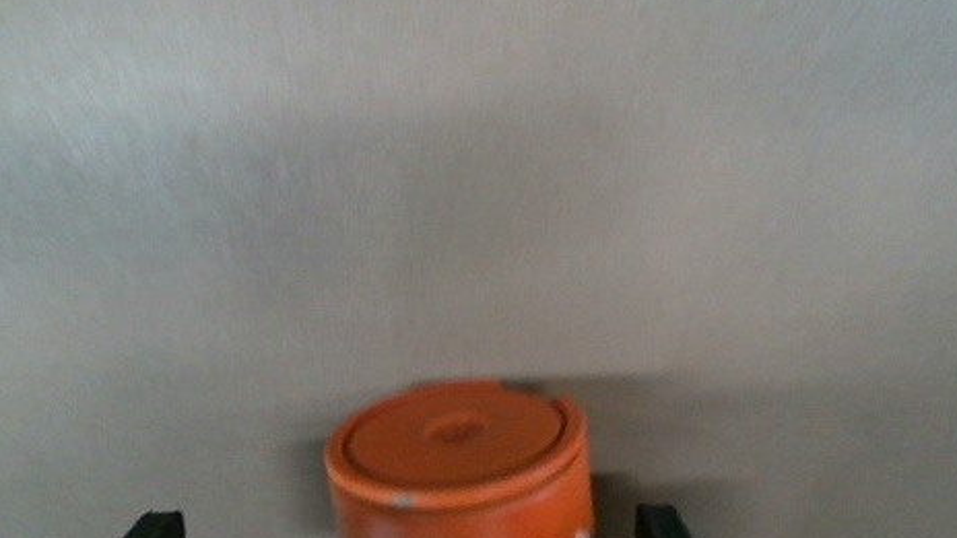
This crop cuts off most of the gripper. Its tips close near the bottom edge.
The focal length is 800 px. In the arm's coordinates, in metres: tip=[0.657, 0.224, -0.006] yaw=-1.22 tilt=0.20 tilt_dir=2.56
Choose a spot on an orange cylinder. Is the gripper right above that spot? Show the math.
Orange cylinder: at (460, 481)
Spot straight below the gripper: (414, 529)
Gap right in the picture ≈ 0.016 m
Gap up in the picture ≈ 0.030 m
Picture right, in the arm's axes = (cos(yaw), sin(yaw)) = (cos(-1.22), sin(-1.22)) = (0.344, -0.939)
Picture up, in the arm's axes = (-sin(yaw), cos(yaw)) = (0.939, 0.344)
Move = gap right · picture right + gap up · picture up = 0.016 · (0.344, -0.939) + 0.030 · (0.939, 0.344) = (0.034, -0.005) m
Goal = tip + move = (0.657, 0.224) + (0.034, -0.005) = (0.691, 0.219) m
Length of the move = √(0.034² + (-0.005)²) = 0.034 m
Lined up (within 0.02 m)? 0.034 ≥ 0.02, so no
